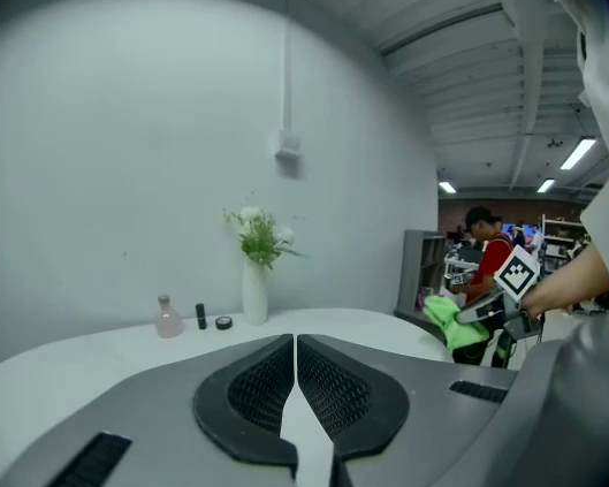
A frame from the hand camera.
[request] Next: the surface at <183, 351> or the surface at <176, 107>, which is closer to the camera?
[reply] surface at <183, 351>
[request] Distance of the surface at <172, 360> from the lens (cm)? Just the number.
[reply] 27.1
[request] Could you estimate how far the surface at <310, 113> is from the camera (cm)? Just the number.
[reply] 66.8
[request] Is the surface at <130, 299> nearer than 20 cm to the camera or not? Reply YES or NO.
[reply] NO
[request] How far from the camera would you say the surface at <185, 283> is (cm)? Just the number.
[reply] 45.0
